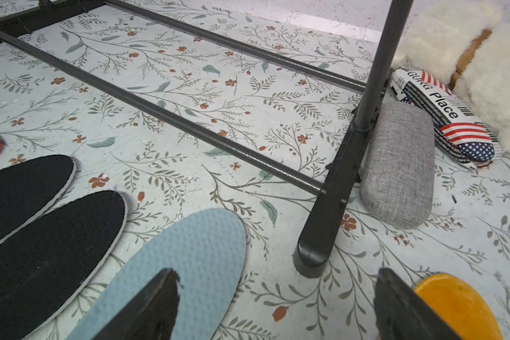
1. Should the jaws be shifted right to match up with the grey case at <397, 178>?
yep
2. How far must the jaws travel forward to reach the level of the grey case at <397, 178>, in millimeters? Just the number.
128
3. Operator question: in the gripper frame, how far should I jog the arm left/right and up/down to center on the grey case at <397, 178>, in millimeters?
right: 109 and down: 43
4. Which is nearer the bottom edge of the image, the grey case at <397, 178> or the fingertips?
the fingertips
